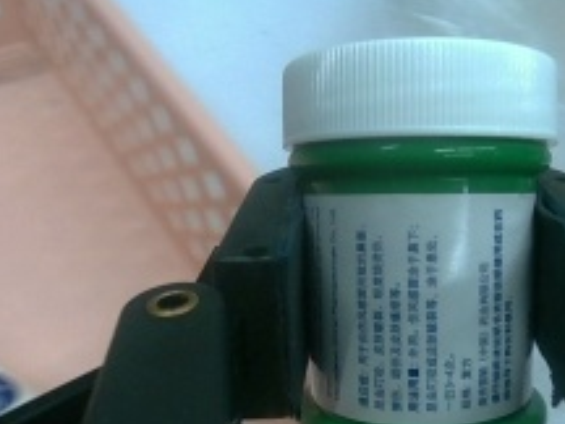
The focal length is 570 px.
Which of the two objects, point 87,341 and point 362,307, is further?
point 87,341

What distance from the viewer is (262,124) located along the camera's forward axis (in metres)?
0.275

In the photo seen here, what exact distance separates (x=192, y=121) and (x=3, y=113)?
14.9 centimetres

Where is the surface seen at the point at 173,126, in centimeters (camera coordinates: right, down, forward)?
(-3.0, -2.4, 17.3)

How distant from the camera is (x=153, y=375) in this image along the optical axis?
52 millimetres

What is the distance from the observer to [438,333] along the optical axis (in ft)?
0.222

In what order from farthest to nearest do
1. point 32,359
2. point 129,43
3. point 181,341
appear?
1. point 32,359
2. point 129,43
3. point 181,341

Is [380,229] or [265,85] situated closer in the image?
[380,229]

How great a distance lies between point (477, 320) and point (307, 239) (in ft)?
0.084

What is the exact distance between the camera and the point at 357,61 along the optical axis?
0.228 feet

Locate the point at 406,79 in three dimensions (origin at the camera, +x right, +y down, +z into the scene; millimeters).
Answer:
(15, -16, 67)

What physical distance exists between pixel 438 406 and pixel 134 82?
0.483 ft

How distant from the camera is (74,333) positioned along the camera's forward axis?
0.209 meters

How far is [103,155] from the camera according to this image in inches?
10.17

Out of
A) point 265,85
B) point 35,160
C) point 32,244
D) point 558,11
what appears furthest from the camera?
point 558,11

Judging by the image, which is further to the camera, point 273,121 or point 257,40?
point 257,40

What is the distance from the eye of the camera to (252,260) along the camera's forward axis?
65 mm

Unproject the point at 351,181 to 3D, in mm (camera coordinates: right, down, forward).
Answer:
(9, -4, 71)

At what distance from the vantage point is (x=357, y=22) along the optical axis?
0.325m

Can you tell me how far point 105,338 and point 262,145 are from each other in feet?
0.358

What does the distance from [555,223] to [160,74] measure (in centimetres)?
12.9

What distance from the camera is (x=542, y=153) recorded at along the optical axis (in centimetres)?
7.1
